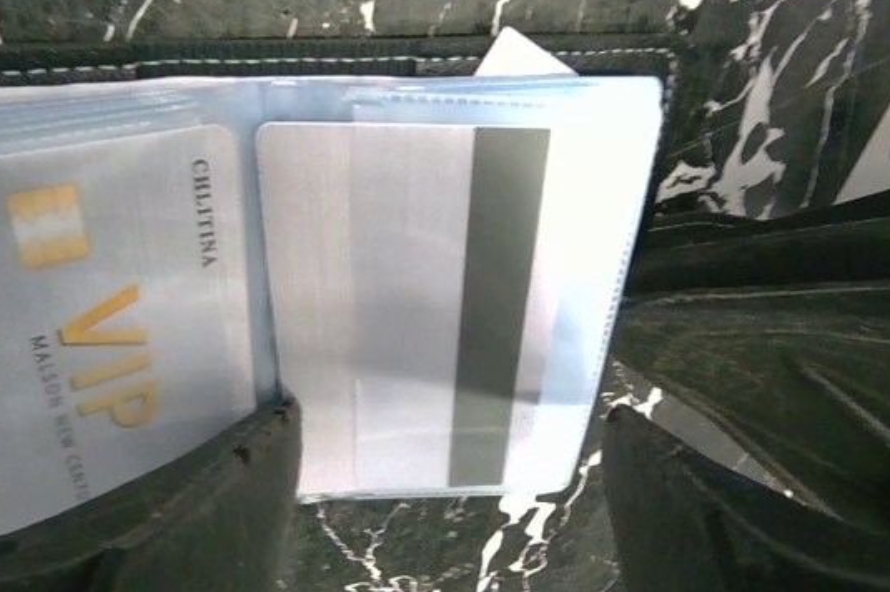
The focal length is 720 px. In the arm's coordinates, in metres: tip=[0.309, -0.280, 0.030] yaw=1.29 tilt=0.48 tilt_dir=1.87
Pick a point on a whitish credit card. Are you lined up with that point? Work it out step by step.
Whitish credit card: at (7, 291)
Going straight down, the gripper lands at: (433, 397)
Gap right in the picture ≈ -0.068 m
Gap up in the picture ≈ 0.045 m
Picture right, in the arm's axes = (cos(yaw), sin(yaw)) = (cos(1.29), sin(1.29)) = (0.277, 0.961)
Picture up, in the arm's axes = (-sin(yaw), cos(yaw)) = (-0.961, 0.277)
Move = gap right * picture right + gap up * picture up = -0.068 * (0.277, 0.961) + 0.045 * (-0.961, 0.277) = (-0.062, -0.053) m
Target = tip + move = (0.309, -0.280) + (-0.062, -0.053) = (0.247, -0.333) m
Length of the move = sqrt((-0.062)^2 + (-0.053)^2) = 0.082 m
Lined up (within 0.02 m)? 0.082 >= 0.02, so no
